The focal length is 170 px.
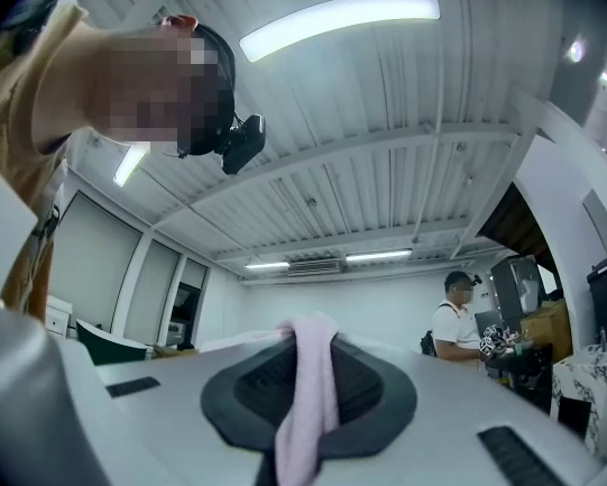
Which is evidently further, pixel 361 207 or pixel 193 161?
pixel 361 207

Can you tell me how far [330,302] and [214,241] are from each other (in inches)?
122.49

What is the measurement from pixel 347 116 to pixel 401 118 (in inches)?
19.72

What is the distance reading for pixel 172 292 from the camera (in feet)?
10.56

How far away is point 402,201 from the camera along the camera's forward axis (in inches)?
83.67

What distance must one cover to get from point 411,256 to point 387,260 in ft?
1.86

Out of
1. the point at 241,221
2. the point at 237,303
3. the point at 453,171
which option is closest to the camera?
the point at 453,171

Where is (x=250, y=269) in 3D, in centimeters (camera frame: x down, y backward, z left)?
(76.7, -476.0, 152.5)

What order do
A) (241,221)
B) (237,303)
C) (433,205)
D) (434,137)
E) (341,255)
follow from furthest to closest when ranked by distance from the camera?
(237,303) > (341,255) > (241,221) > (433,205) > (434,137)

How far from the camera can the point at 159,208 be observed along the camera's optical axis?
2.62 m

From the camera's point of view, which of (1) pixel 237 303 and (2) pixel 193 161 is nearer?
(2) pixel 193 161

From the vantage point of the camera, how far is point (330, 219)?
2661 millimetres

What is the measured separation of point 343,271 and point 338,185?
8.292ft

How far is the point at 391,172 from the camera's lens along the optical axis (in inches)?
69.31

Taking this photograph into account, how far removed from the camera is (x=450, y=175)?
1.60 m

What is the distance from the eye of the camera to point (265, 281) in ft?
15.55

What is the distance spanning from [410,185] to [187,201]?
3.20 meters

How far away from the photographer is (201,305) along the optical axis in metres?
3.80

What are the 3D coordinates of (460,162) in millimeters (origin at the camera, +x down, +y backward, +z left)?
(-966, -1408, -1791)

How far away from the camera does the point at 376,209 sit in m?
2.34

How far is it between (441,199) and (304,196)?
1.96 m

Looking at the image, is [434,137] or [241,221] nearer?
[434,137]

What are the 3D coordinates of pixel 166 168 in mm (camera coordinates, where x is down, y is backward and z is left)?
(-1013, -1877, 1857)
